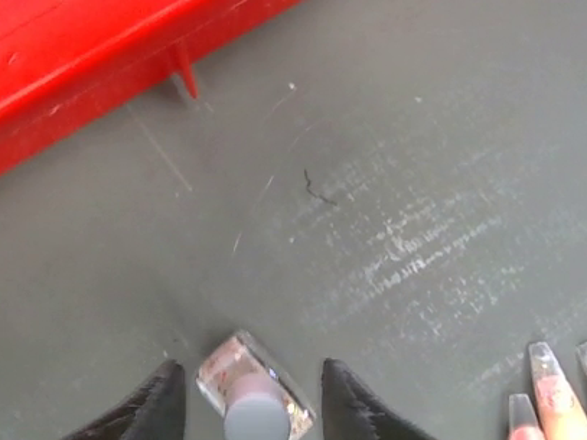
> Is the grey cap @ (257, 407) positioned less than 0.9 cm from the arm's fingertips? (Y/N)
N
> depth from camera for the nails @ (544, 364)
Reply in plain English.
It's 19.2 cm away.
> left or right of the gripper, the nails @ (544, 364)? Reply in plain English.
That's right.
